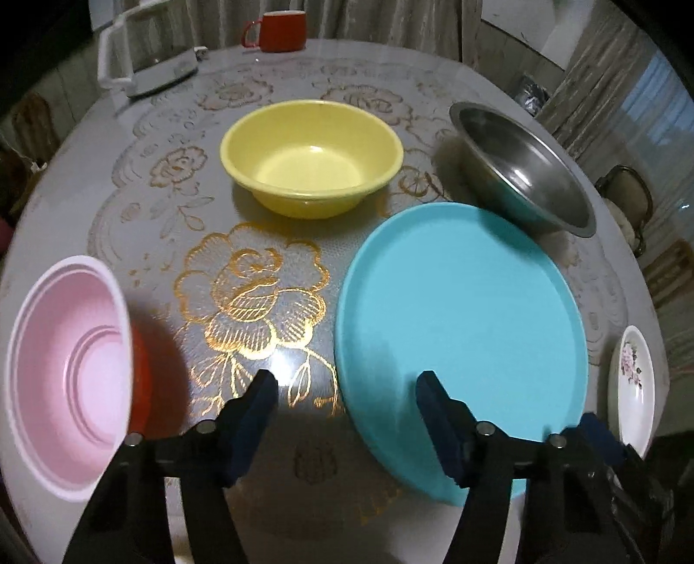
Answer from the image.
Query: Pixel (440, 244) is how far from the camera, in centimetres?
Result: 15.4 cm
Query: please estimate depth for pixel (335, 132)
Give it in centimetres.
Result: 16.6 cm
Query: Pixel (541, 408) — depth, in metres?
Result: 0.124 m
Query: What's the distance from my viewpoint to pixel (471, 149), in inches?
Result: 5.8 in
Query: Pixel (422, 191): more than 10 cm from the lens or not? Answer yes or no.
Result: Yes
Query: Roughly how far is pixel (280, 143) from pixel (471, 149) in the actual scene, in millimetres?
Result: 133 mm
